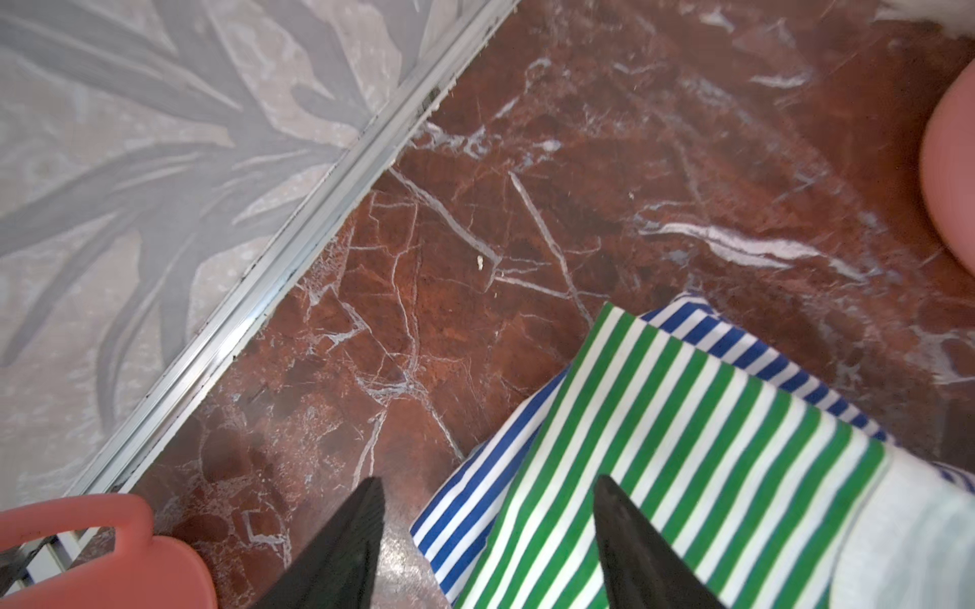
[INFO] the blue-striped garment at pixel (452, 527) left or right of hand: Left.
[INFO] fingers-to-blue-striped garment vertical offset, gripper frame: Down by 7.4 centimetres.
